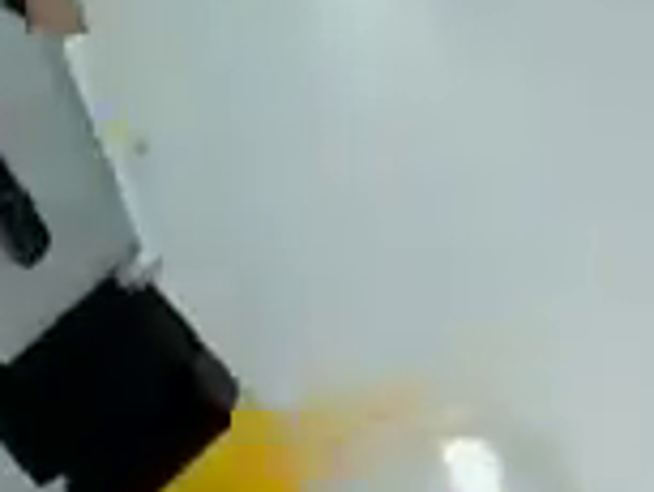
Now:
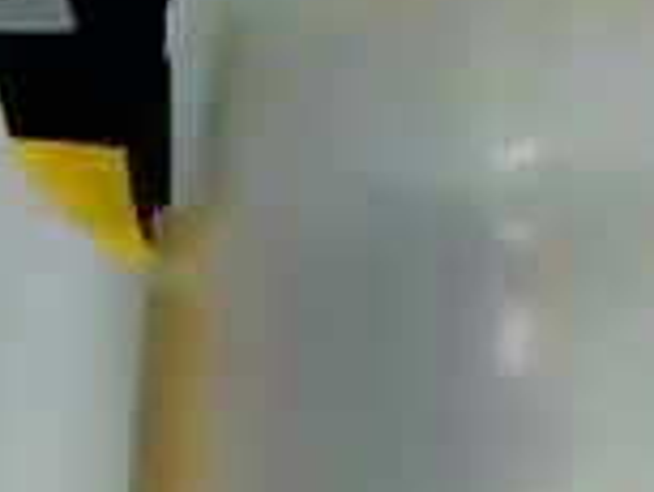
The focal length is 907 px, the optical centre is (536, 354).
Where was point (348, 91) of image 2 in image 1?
out of view
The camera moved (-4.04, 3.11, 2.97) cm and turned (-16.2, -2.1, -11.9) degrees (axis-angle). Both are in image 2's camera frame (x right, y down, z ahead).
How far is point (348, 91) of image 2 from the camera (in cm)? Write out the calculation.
In image 1: out of view, so can't triangulate
Depth ≈ 22.5 cm
